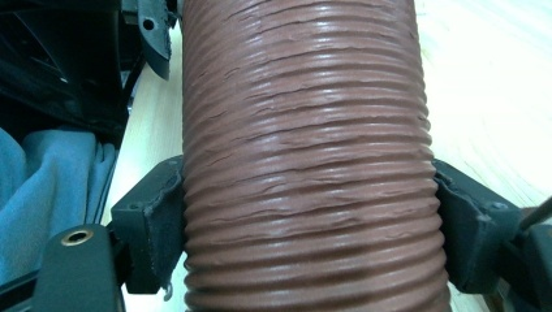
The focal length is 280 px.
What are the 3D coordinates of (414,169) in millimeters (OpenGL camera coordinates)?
(32, -3, -65)

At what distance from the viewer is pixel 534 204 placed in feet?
0.695

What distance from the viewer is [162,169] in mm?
84

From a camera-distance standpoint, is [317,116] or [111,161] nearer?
[317,116]

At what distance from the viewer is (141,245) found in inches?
2.61

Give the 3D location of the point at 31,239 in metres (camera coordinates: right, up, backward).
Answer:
(-0.146, -0.050, -0.168)

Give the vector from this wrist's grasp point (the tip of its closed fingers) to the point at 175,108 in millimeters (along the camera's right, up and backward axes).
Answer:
(-115, 57, -188)

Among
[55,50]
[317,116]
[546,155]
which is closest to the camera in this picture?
[317,116]

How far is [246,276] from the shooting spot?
0.057 meters

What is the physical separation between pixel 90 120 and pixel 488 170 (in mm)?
386

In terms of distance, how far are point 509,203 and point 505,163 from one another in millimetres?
220

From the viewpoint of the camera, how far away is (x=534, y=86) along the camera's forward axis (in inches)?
11.55

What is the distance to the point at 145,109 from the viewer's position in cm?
30.2

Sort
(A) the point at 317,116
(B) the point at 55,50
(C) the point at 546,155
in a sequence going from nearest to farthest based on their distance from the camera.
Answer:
1. (A) the point at 317,116
2. (C) the point at 546,155
3. (B) the point at 55,50

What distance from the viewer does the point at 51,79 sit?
280 mm

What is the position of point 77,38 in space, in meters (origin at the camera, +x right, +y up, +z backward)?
(-0.216, 0.128, -0.306)

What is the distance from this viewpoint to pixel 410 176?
64mm

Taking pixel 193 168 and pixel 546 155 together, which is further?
pixel 546 155

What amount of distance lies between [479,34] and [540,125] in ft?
0.533

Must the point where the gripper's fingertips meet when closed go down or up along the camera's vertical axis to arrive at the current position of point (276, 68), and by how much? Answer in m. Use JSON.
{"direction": "up", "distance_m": 0.026}

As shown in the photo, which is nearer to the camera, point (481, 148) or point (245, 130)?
point (245, 130)

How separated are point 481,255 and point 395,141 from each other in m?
0.034

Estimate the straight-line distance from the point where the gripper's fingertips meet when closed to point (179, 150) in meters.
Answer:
0.181

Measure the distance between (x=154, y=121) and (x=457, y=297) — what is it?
11.46 inches

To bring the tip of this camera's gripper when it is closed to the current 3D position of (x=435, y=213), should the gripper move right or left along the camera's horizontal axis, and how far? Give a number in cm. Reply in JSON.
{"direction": "right", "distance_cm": 3.0}

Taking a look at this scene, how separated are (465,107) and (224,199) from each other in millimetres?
300

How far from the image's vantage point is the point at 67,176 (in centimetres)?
21.6
